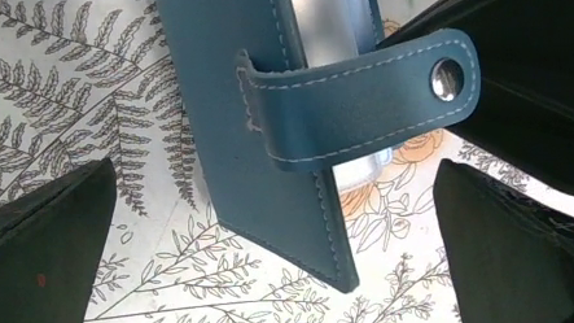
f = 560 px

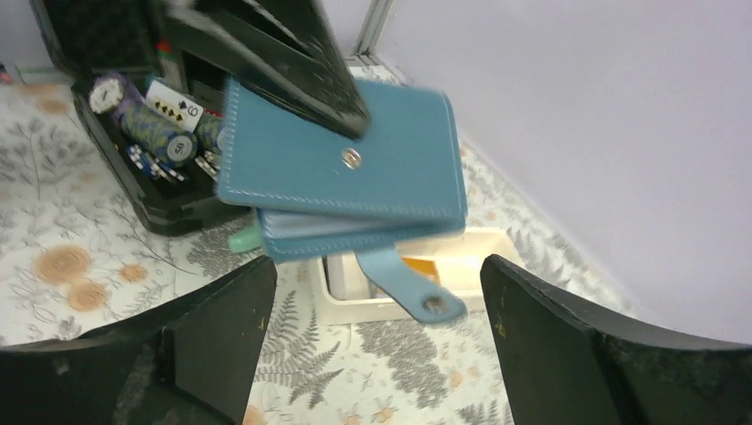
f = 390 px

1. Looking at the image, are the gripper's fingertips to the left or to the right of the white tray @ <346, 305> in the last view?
Right
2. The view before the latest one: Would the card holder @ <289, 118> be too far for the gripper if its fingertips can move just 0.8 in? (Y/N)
Y
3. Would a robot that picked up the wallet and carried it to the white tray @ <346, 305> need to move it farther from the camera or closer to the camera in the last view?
Farther
